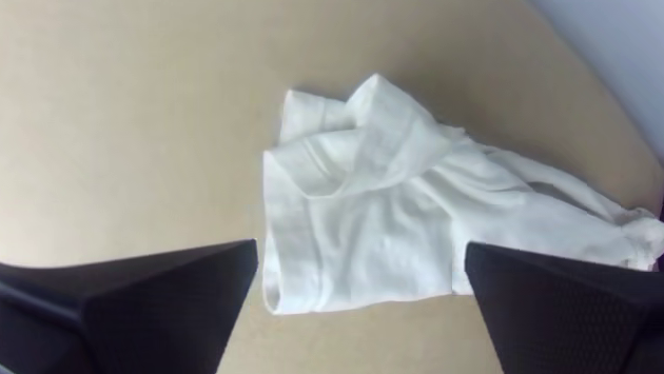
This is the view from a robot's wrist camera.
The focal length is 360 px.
Quick check: how far is the spot at (396, 70) from the spot at (364, 118) (cm)?
=> 6.8
Is the spot at (364, 118) nearer to the point the photo was taken from than the spot at (421, 14)?
=> Yes
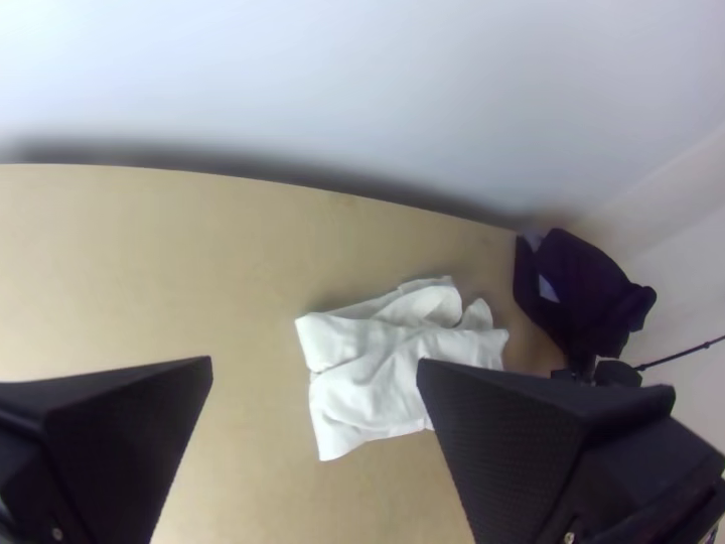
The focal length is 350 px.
Quick check: how far is the spot at (274, 259) from the spot at (193, 90) (cm)?
=> 27.5
Is the spot at (468, 95) nearer to the point the photo was taken from than the spot at (274, 259)?
=> No
